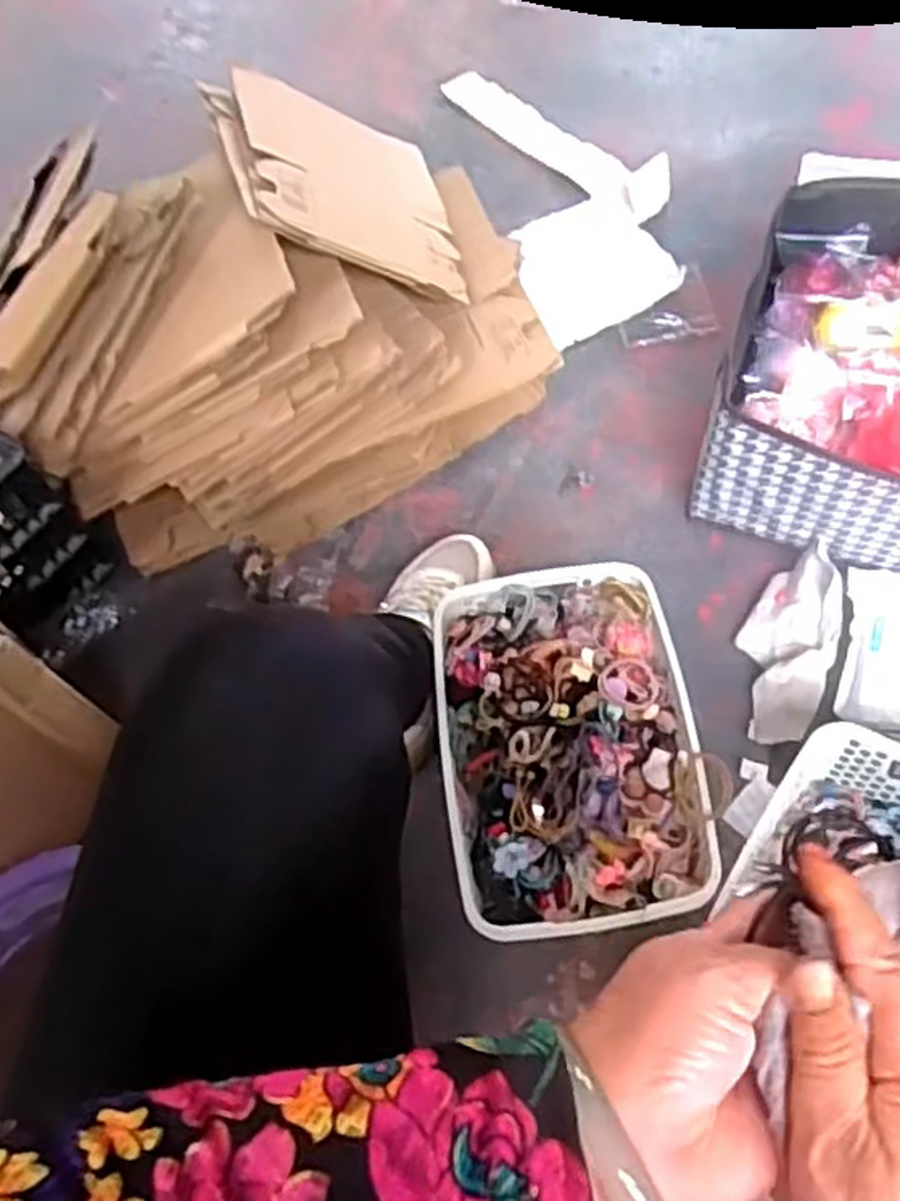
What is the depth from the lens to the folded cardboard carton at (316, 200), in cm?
101.7
